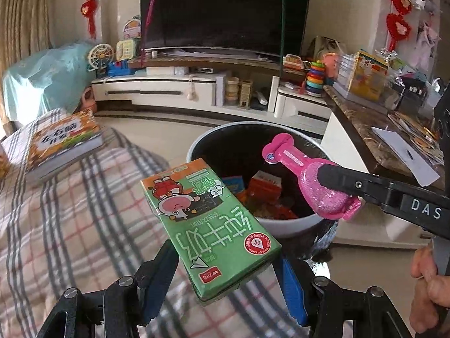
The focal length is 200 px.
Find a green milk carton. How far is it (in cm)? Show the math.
Pixel: (213, 225)
Opposite edges: (172, 243), (243, 205)
Size in pixels = √((243 − 172)² + (243 − 205)²) = 81 px
Real size ≈ 4.2 cm
Distance from the camera = focal length × real size / size in pixels = 200 × 4.2 / 81 = 10.4 cm
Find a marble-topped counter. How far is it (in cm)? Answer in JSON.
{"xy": [363, 126], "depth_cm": 50.4}
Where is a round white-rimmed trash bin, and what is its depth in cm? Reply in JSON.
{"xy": [201, 139], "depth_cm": 27.0}
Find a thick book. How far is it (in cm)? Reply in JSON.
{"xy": [63, 139], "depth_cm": 27.0}
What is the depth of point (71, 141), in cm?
26.6
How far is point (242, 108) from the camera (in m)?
1.27
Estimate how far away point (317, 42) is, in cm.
100.6
